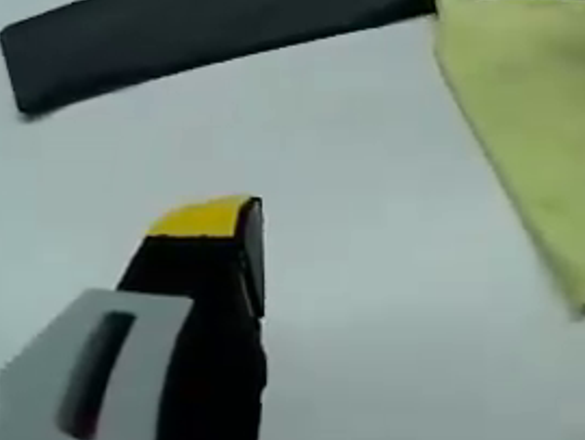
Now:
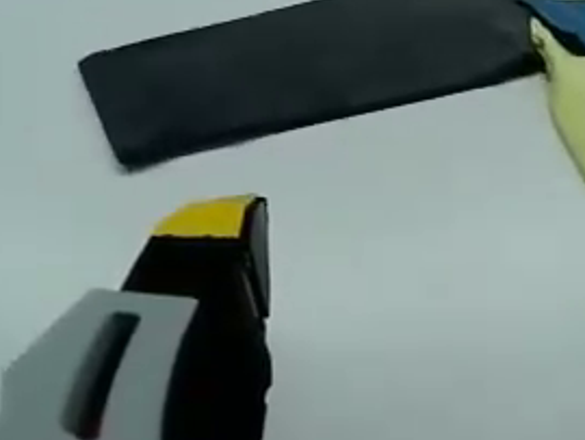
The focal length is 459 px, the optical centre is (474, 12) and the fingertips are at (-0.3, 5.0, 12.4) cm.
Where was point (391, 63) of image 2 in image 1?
[278, 10]
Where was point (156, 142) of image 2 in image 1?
[54, 92]
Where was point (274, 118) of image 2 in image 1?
[160, 65]
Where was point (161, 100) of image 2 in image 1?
[65, 56]
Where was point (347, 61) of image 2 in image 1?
[239, 11]
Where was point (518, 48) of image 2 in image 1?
out of view
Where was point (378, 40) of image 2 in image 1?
out of view
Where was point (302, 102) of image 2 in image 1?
[188, 50]
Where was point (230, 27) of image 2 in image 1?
out of view
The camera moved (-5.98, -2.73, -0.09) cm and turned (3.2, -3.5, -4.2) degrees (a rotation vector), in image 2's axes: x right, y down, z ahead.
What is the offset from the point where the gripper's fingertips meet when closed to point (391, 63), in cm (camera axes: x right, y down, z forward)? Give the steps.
In image 1: (278, 10)
Lens distortion: too large to triangulate
Depth ≈ 29.5 cm
Right of the camera = (x - centre x) · depth / focal length = (391 - 474) · 29.5 / 459 = -5.3 cm
Down from the camera = (y - centre y) · depth / focal length = (63 - 12) · 29.5 / 459 = 3.3 cm
Offset = (right, down, depth) - fingertips = (-5.3, 3.3, 29.5) - (-0.3, 5.0, 12.4) = (-5.0, -1.7, 17.1) cm
Is that point where the fingertips would close? no
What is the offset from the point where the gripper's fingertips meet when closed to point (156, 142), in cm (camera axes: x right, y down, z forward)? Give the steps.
In image 1: (54, 92)
Lens distortion: too large to triangulate
Depth ≈ 17.9 cm
Right of the camera ≈ -15.7 cm
Down from the camera ≈ 6.4 cm
Offset = (right, down, depth) - fingertips = (-15.7, 6.4, 17.9) - (-0.3, 5.0, 12.4) = (-15.4, 1.4, 5.5) cm
Is that point where the fingertips would close? no
